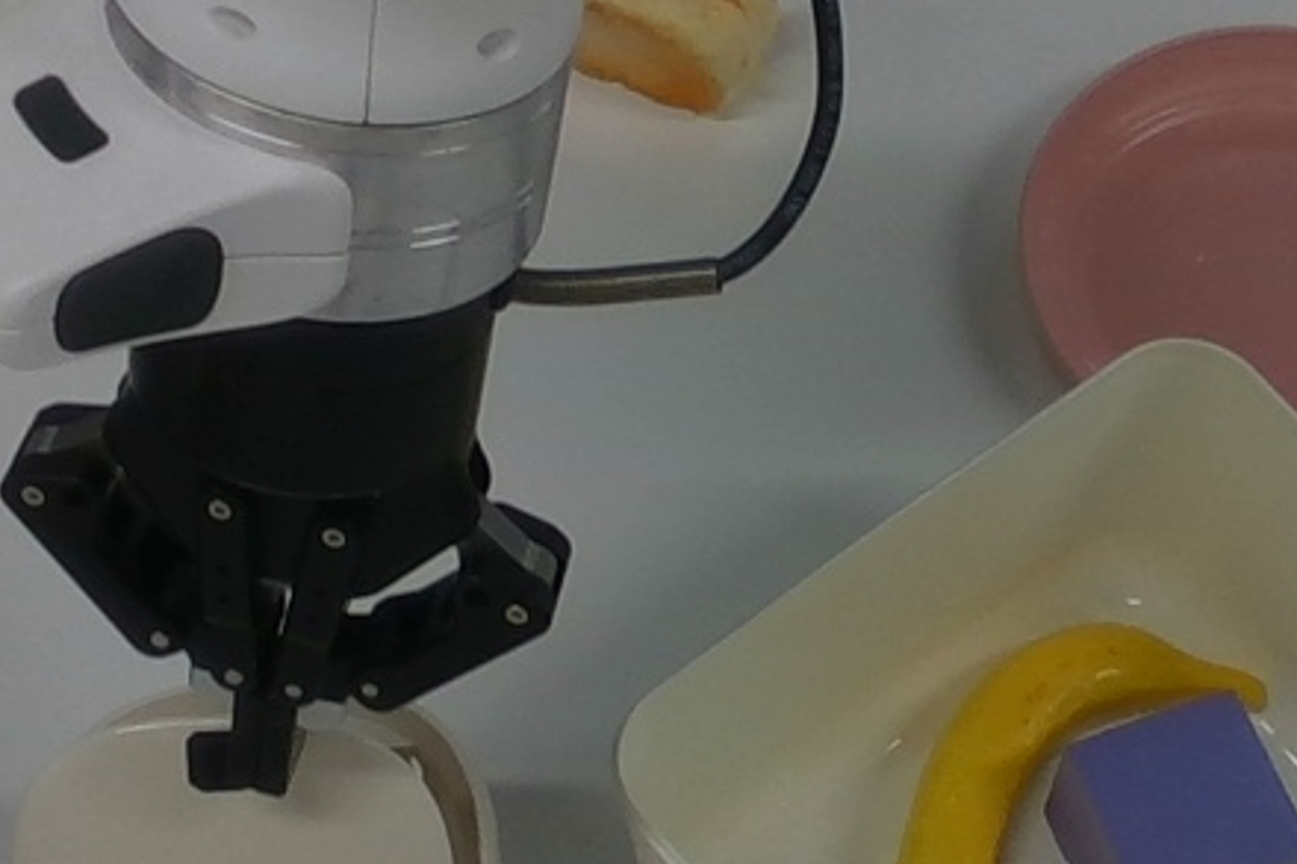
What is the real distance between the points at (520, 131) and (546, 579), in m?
0.138
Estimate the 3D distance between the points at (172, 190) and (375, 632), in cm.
17.7
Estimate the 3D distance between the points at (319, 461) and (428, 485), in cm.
4.0
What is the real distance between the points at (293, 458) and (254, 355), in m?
0.027
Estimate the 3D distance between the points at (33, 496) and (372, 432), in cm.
9.8
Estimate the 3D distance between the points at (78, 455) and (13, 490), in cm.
1.6
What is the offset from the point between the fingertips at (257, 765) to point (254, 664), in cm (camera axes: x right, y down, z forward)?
0.6, -2.5, -3.5
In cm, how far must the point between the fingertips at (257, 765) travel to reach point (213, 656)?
5.3
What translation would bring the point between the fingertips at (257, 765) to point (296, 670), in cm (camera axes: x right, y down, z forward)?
1.7, -2.4, -4.5
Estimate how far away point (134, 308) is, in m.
0.468
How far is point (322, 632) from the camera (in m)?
0.593
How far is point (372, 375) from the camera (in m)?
0.515
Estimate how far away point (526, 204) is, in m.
0.503
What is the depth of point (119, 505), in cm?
60.3
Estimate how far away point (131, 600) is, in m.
0.602
